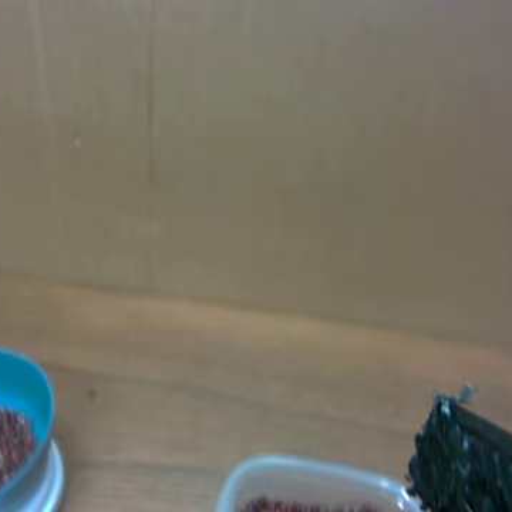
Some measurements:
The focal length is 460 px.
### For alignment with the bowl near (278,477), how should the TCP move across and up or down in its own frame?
right by 6.1 centimetres, down by 25.5 centimetres

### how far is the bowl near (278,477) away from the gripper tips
32.9 centimetres

